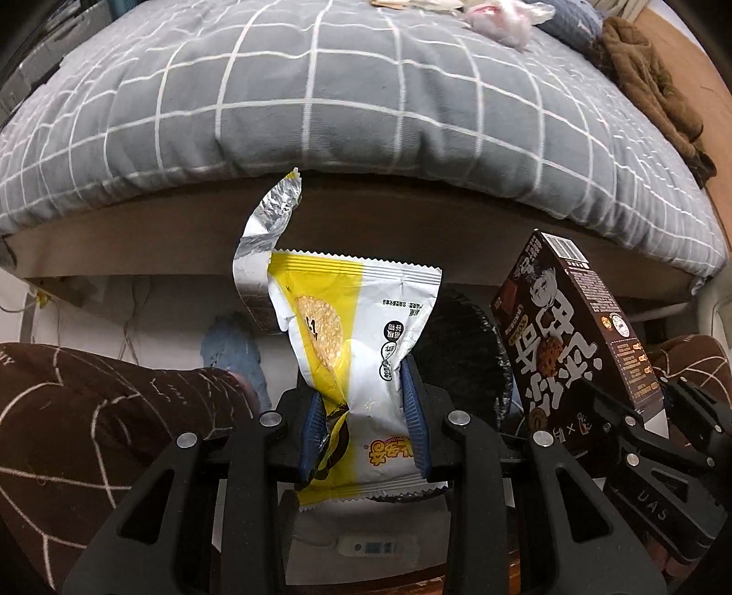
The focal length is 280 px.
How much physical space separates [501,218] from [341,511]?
2.020ft

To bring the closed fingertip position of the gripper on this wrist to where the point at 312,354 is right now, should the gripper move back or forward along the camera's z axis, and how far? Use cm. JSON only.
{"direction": "back", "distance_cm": 4.0}

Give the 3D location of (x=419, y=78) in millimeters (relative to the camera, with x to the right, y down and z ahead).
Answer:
(31, -121, 117)

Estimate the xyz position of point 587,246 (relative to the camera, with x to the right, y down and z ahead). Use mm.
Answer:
(267, -64, 252)

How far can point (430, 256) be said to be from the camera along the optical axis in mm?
294

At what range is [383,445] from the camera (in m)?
0.10

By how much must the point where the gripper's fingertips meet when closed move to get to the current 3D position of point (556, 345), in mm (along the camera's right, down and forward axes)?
(126, -6, 20)

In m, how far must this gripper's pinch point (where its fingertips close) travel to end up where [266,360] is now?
0.47

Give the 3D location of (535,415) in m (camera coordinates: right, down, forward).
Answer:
(0.121, 0.080, 0.159)

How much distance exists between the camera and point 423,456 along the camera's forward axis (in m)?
0.07

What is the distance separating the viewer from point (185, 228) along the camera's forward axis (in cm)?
22.3

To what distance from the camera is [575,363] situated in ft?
0.43

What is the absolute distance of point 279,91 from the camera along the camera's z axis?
110mm

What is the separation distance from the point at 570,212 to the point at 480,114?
0.11 meters

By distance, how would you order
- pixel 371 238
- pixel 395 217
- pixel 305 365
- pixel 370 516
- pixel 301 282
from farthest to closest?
1. pixel 370 516
2. pixel 371 238
3. pixel 395 217
4. pixel 301 282
5. pixel 305 365

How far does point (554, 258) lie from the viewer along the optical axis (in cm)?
15.9

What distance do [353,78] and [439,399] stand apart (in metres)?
0.15

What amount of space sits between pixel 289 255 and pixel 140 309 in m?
0.68

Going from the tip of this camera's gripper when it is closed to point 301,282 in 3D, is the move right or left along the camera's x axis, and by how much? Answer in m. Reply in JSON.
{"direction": "left", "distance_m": 0.024}

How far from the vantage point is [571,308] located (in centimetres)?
14.1

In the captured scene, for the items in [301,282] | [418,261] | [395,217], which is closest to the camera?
[301,282]

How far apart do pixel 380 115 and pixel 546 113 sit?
115 mm

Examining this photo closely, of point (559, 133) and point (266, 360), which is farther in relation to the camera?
point (266, 360)

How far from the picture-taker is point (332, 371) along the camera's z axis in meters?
0.10

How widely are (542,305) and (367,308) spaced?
0.13 metres

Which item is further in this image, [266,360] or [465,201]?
[266,360]

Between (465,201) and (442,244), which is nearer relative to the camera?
(465,201)
